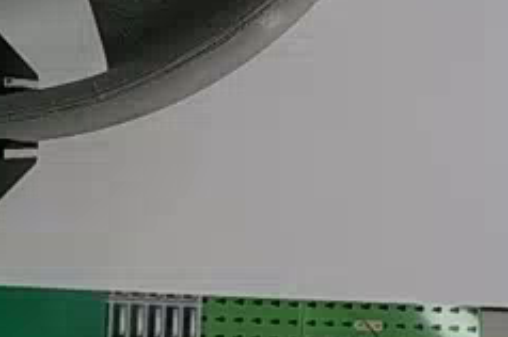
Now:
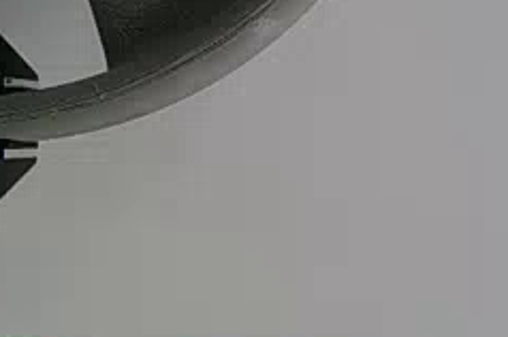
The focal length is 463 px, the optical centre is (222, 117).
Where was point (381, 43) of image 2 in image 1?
[353, 65]
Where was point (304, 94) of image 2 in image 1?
[300, 103]
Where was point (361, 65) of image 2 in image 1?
[340, 80]
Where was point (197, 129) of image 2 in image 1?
[225, 129]
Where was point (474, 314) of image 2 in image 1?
[432, 259]
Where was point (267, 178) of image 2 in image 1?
[277, 163]
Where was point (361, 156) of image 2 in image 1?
[343, 145]
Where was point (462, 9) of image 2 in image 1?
[409, 39]
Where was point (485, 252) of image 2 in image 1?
[437, 213]
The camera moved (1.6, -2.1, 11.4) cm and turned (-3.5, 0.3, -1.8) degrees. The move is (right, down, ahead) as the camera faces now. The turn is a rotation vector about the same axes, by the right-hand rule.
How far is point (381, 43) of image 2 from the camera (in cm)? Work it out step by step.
Same point in image 1: (353, 65)
Lens distortion: small
Corrected for the turn = (353, 65) rotated by (3.5, -0.3, 1.8) degrees = (354, 40)
Parallax in x = 354 − 381 = -27 px
Pixels from centre = 354 − 222 = 132 px
Depth = (focal length × move right − pixels from centre × move ahead) / parallax = (463 × 1.6 − 132 × 11.4) / (-27) = (740.8 − 1504.8) / (-27) = -764 / (-27) = 28.3 cm
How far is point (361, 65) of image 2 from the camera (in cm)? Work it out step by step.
Same point in image 1: (340, 80)
Lens distortion: small
Corrected for the turn = (340, 80) rotated by (3.5, -0.3, 1.8) degrees = (340, 55)
Parallax in x = 340 − 361 = -21 px
Pixels from centre = 340 − 222 = 118 px
Depth = (focal length × move right − pixels from centre × move ahead) / parallax = (463 × 1.6 − 118 × 11.4) / (-21) = (740.8 − 1345.2) / (-21) = -604.4 / (-21) = 28.8 cm
